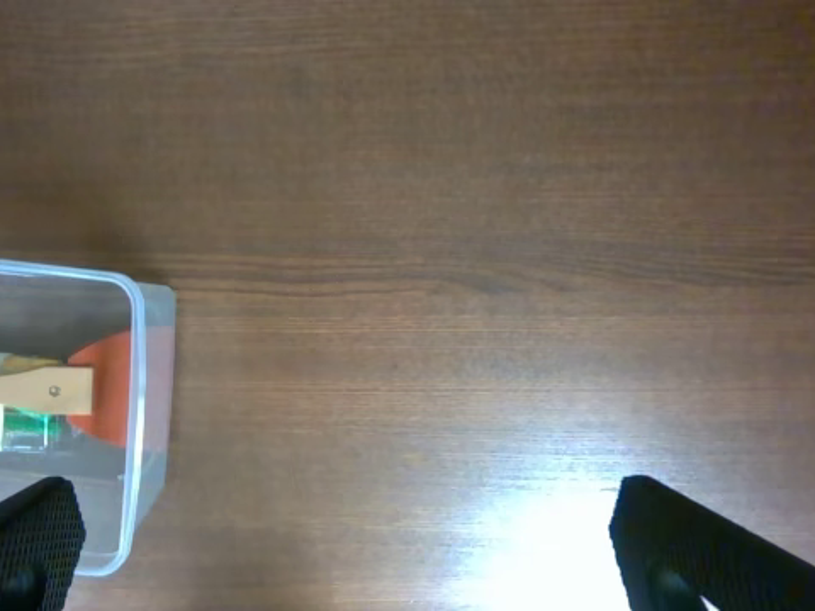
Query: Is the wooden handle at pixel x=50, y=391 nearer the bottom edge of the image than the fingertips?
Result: No.
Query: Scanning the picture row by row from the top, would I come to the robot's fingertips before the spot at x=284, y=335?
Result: No.
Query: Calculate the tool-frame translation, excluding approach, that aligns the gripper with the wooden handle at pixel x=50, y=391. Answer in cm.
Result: Left 20.4 centimetres, down 14.5 centimetres.
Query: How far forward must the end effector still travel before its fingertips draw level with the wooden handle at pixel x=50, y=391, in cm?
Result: 25.2 centimetres.
